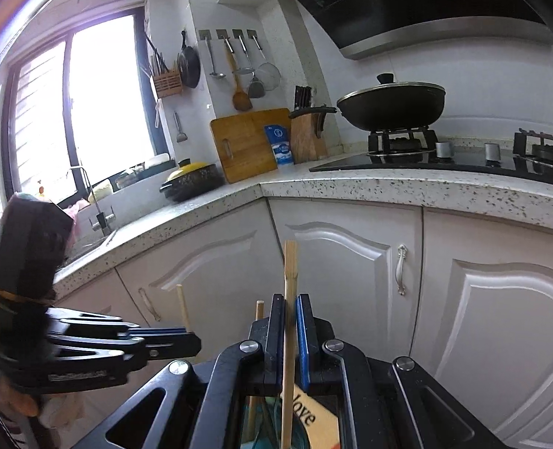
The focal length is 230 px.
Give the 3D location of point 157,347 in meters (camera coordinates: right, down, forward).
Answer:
(-0.079, 0.078, 0.117)

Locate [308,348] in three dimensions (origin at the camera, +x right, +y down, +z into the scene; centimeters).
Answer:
(1.1, 4.6, 7.4)

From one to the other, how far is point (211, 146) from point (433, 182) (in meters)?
0.90

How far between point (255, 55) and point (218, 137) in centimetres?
48.3

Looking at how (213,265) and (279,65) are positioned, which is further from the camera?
(279,65)

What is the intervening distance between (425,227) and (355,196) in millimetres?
132

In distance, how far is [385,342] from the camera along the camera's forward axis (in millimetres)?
469

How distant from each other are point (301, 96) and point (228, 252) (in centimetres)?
68.3

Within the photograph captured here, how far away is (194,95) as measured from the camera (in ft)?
3.00

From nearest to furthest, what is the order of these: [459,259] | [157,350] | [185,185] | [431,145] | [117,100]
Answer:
[157,350]
[459,259]
[431,145]
[185,185]
[117,100]

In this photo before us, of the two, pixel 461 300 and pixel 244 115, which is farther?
pixel 244 115

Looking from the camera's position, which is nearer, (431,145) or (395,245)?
(395,245)

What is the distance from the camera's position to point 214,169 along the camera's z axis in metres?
0.90

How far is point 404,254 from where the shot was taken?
13.75 inches

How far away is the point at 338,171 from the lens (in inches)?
18.26

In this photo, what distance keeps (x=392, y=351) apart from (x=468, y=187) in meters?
0.46

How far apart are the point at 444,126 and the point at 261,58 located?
2.788 feet

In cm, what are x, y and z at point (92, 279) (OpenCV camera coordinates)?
(-44.9, 12.0, 40.3)

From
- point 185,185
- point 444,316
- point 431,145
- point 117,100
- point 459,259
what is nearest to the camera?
point 459,259

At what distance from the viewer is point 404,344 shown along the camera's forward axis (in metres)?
0.42

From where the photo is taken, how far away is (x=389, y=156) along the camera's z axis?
488 mm

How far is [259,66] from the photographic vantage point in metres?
0.86

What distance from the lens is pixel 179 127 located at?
3.200 ft
